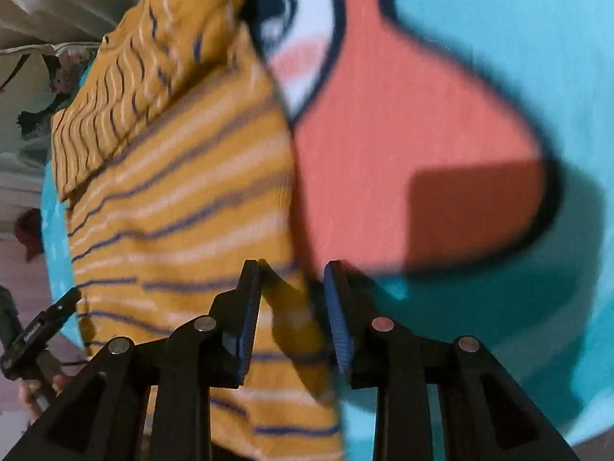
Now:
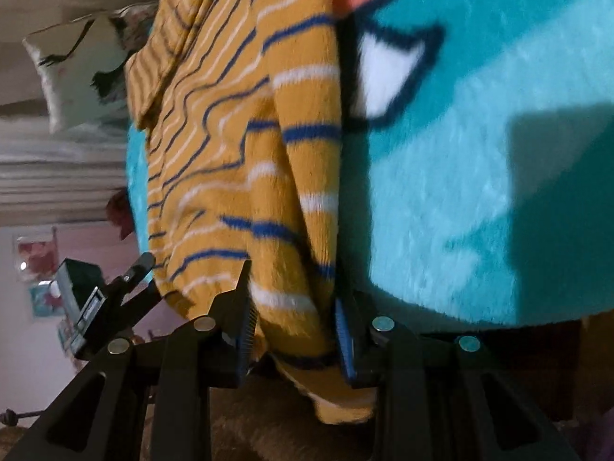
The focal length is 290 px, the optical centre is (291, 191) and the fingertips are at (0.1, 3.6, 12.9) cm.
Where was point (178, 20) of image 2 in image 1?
[112, 125]
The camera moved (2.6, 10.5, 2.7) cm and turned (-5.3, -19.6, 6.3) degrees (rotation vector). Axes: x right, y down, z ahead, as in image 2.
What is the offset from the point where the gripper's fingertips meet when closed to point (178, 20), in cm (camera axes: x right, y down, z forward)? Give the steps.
Match in image 1: (112, 125)
Lens distortion: too large to triangulate
Depth by eye ~ 24.3 cm
Right of the camera ~ -11.5 cm
Down from the camera ~ -17.6 cm
Offset = (right, down, depth) - fingertips = (-11.5, -17.6, 24.3) - (0.1, 3.6, 12.9) = (-11.6, -21.2, 11.4) cm
Between the fingers? no
